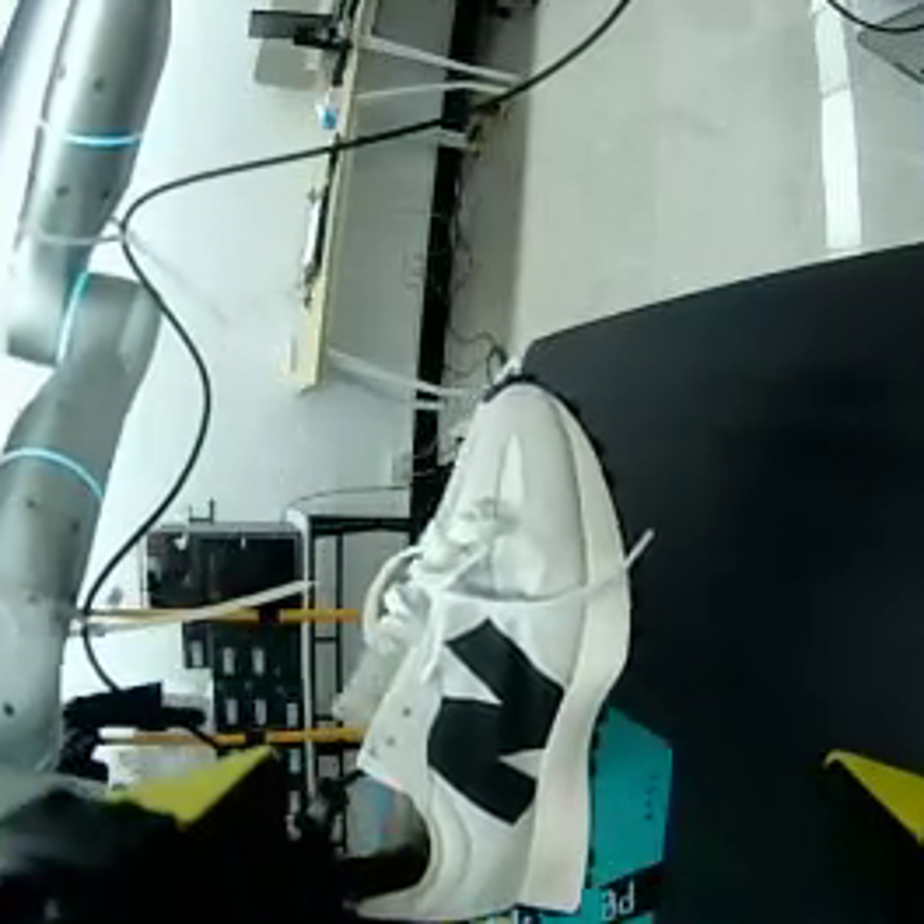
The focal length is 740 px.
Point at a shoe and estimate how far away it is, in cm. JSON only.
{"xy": [505, 614], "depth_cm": 32.6}
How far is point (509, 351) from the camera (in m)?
2.870
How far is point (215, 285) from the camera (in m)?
2.948
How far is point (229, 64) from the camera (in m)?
2.848
